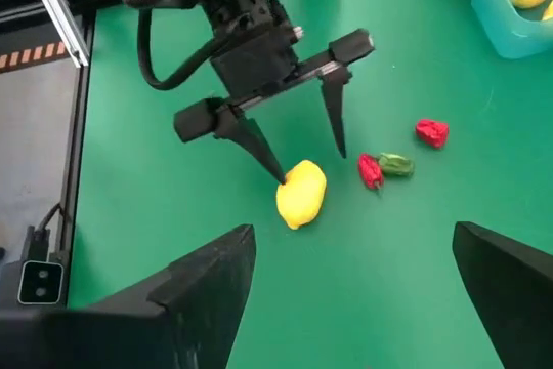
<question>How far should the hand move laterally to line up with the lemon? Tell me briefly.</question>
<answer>Taken left-right from the claw, the lemon is located 0.026 metres left.</answer>
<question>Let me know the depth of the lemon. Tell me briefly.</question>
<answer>Along the camera's viewing axis, the lemon is 0.340 metres out.</answer>
